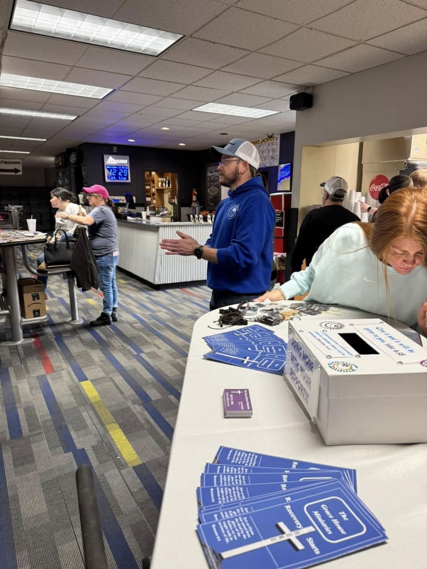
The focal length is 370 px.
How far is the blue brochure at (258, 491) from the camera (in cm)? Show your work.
Opposite edges: (197, 489), (324, 481)
Real span ≈ 23.2 cm
Span in pixels = √((324 − 197)² + (489 − 481)²) = 127 px
Distance from the camera = focal length × real span / span in pixels = 370 × 23.2 / 127 = 67.6 cm
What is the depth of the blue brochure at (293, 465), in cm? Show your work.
Opposite edges: (216, 453), (357, 480)
Real span ≈ 29.0 cm
Span in pixels = √((357 − 216)² + (480 − 453)²) = 144 px
Distance from the camera = focal length × real span / span in pixels = 370 × 29.0 / 144 = 74.5 cm
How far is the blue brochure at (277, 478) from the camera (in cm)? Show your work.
Opposite edges: (200, 477), (356, 481)
Real span ≈ 29.7 cm
Span in pixels = √((356 − 200)² + (481 − 477)²) = 156 px
Distance from the camera = focal length × real span / span in pixels = 370 × 29.7 / 156 = 70.4 cm
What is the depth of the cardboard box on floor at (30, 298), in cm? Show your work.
Opposite edges: (29, 277), (34, 318)
Real span ≈ 40.7 cm
Span in pixels = √((34 − 29)² + (318 − 277)²) = 41 px
Distance from the camera = focal length × real span / span in pixels = 370 × 40.7 / 41 = 367.3 cm
